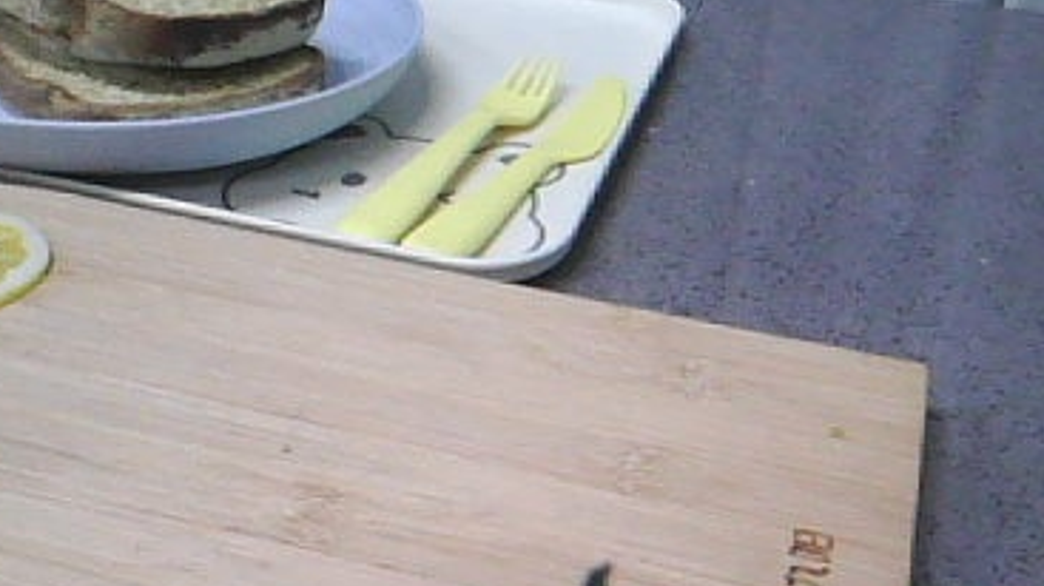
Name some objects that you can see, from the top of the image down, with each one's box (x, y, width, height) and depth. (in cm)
- yellow plastic fork: [336, 57, 224, 185], 55.5 cm
- yellow plastic knife: [401, 77, 228, 179], 47.2 cm

